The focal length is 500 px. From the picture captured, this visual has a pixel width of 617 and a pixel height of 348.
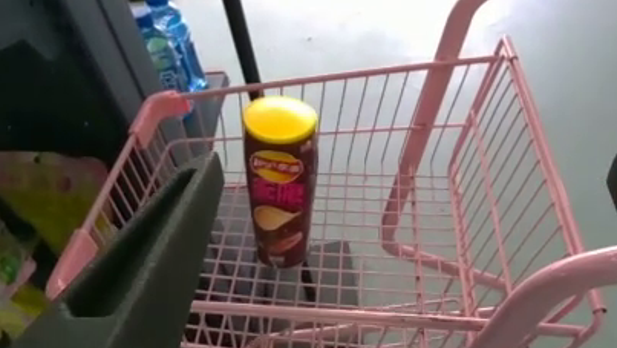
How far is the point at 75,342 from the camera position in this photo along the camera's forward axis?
7.5 centimetres

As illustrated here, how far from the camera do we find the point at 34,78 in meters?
0.531

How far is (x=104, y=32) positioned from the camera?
0.543 m

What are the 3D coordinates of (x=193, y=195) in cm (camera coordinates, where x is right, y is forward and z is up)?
(-2.3, 10.9, -0.5)

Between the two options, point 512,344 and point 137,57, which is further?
point 137,57

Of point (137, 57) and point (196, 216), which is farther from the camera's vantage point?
point (137, 57)

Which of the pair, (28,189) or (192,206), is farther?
(28,189)

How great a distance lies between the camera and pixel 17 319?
1.695ft

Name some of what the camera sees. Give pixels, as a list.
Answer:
- water bottle (166, 42)

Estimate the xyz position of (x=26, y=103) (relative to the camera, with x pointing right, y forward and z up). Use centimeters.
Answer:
(-28.4, 55.7, 7.2)

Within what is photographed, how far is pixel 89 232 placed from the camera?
0.467 metres

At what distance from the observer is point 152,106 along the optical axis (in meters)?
0.578

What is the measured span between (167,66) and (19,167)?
273mm

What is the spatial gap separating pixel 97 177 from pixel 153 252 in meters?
0.502

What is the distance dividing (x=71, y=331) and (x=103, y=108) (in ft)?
1.715

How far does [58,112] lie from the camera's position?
0.566 meters

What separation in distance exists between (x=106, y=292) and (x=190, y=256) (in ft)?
0.067

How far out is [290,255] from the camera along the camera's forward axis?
1.704 feet
